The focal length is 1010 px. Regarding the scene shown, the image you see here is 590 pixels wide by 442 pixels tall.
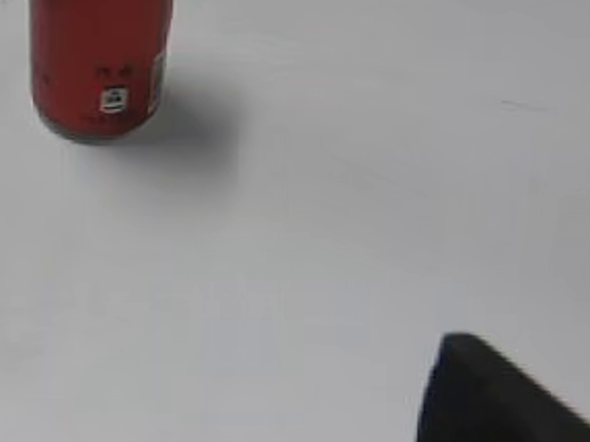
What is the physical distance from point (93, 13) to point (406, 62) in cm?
16.9

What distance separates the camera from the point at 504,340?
38.8 cm

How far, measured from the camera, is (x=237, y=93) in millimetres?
440

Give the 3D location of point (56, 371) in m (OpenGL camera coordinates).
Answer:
(-0.082, -0.052, -0.342)

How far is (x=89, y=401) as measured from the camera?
0.337 meters

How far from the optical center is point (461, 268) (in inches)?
15.92

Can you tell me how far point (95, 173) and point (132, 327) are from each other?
7.3cm

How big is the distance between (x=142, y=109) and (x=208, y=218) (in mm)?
53

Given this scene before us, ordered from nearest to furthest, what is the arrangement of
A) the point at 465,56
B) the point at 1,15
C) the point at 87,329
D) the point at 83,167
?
1. the point at 87,329
2. the point at 83,167
3. the point at 1,15
4. the point at 465,56

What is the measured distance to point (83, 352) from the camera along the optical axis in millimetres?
348

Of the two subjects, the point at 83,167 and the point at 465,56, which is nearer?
the point at 83,167

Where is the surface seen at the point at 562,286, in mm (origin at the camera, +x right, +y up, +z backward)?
(103, -26, -409)

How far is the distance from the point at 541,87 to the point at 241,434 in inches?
9.05

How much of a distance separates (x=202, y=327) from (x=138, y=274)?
32mm

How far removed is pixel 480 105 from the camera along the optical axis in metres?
0.463

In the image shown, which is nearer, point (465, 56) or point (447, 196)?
point (447, 196)

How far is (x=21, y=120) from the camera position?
0.407 meters

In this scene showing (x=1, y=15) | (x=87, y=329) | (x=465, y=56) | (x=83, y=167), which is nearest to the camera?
(x=87, y=329)

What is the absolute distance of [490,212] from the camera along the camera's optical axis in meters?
0.425

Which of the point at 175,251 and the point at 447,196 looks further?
the point at 447,196

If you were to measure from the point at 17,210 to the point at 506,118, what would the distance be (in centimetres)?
21.9

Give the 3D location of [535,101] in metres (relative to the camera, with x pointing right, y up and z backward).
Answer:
(0.107, 0.054, -0.471)

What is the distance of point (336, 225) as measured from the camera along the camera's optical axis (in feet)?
1.330
